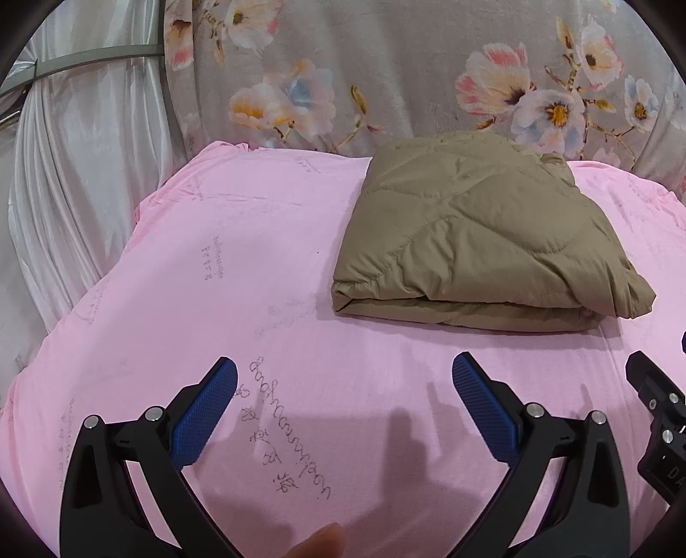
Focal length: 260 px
Prompt: Tell me the distance from the viewpoint to the spot at <552, 407>. Use inches.
Response: 4.4 inches or so.

Prompt: Locate the pink sheet and estimate the distance from the camera (inches). Write 'absent' for anything that's not in the picture.
Response: <240, 275>, 10.5 inches

Prompt: Where in the image can you see the tan quilted garment? Write 'absent' for anything that's not in the picture.
Response: <480, 232>

Prompt: How far away from the viewer does the spot at <420, 293> sit? Use inches.
Response: 6.5 inches or so.

